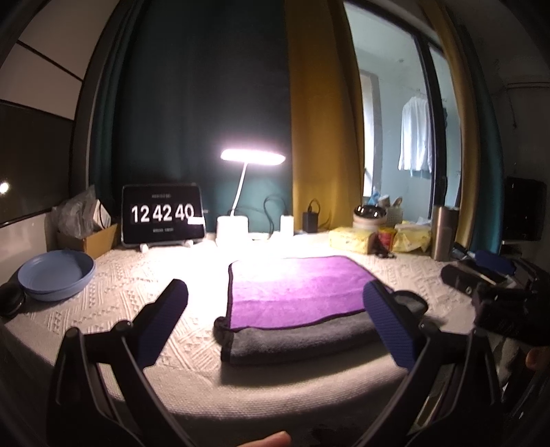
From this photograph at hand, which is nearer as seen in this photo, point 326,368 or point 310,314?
point 326,368

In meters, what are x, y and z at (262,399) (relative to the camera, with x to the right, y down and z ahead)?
(-0.010, 0.162, 0.142)

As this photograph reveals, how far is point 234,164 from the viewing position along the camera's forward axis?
63.0 centimetres

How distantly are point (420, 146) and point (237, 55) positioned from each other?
1835 millimetres

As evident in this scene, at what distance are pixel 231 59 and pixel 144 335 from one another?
746 mm

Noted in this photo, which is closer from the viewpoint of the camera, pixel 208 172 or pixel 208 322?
pixel 208 322

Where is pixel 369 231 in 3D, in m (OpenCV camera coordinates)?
(0.292, 0.027, 0.593)

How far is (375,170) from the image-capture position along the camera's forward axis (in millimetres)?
2302

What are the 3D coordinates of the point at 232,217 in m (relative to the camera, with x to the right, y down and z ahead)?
(-0.122, -0.015, 0.622)

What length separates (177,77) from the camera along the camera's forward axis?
1.688ft

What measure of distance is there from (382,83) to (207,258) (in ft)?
9.488

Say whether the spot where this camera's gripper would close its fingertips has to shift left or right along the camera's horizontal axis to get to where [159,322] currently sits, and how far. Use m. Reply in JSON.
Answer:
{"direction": "left", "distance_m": 0.051}

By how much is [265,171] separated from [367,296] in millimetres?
585

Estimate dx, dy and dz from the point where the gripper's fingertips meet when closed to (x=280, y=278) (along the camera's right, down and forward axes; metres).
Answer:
(0.015, 0.075, 0.273)

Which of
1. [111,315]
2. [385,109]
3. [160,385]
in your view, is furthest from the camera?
[385,109]

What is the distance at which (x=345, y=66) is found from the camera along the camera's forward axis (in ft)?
1.878

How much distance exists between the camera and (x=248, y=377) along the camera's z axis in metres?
0.172

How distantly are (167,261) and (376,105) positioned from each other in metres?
2.753

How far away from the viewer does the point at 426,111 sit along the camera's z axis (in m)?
1.394

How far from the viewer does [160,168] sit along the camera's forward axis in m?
0.579

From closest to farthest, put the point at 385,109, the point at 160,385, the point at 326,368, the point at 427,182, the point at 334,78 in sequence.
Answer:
the point at 160,385 < the point at 326,368 < the point at 334,78 < the point at 427,182 < the point at 385,109

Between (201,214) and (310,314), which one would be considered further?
(201,214)

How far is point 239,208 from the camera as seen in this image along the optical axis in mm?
660

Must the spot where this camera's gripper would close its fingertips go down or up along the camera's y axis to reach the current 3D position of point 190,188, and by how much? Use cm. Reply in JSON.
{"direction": "up", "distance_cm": 13.9}

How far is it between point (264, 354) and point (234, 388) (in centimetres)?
4.9

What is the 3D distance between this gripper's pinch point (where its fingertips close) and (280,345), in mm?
117

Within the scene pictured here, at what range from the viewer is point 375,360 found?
0.600 ft
